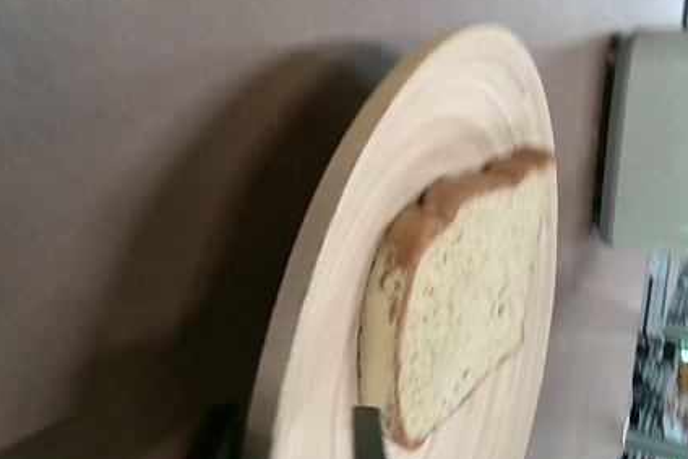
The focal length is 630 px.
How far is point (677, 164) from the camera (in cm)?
64.9
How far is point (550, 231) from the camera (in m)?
0.362
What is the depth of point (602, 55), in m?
0.660
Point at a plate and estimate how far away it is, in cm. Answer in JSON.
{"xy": [464, 101], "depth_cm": 25.7}
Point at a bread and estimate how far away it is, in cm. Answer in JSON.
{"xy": [453, 263], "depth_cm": 25.8}
